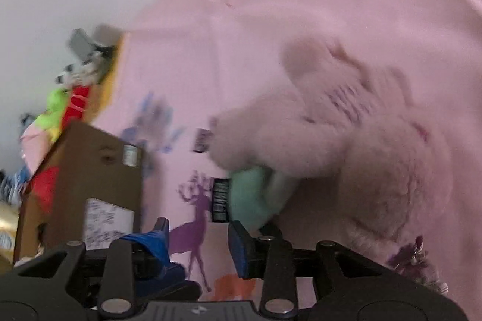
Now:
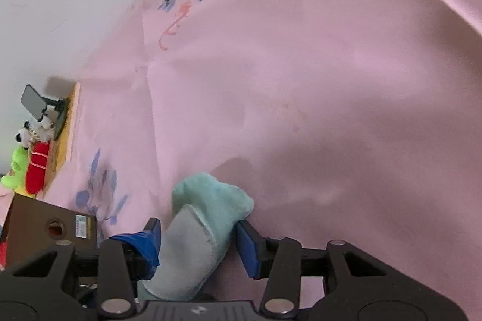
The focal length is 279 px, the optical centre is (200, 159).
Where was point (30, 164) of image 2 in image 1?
[68, 106]
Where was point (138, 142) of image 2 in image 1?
[198, 83]
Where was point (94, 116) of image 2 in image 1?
[146, 62]
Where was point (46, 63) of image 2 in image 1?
[98, 11]
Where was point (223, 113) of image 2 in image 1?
[287, 61]
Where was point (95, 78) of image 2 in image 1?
[148, 29]
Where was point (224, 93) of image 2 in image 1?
[288, 46]
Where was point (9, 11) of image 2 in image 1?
out of view
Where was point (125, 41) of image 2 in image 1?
out of view
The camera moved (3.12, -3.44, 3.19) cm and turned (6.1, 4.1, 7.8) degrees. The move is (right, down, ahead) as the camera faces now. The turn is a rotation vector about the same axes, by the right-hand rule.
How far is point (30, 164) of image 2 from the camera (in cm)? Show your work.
In image 1: (68, 106)
Lens distortion: too large to triangulate
Depth by eye ≈ 64.2 cm
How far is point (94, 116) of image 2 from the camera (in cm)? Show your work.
In image 1: (146, 62)
Lens distortion: too large to triangulate
Depth by eye ≈ 44.6 cm
